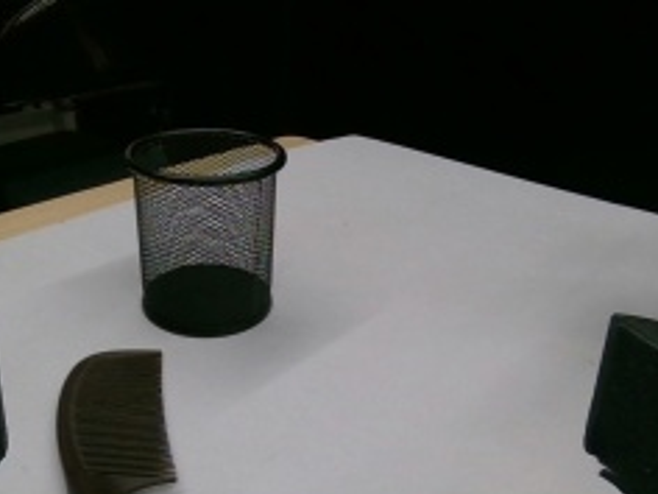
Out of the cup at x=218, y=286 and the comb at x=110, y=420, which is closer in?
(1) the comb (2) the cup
1
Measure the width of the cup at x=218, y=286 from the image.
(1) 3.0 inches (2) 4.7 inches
1
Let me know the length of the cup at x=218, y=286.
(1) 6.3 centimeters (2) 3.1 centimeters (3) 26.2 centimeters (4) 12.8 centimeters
4
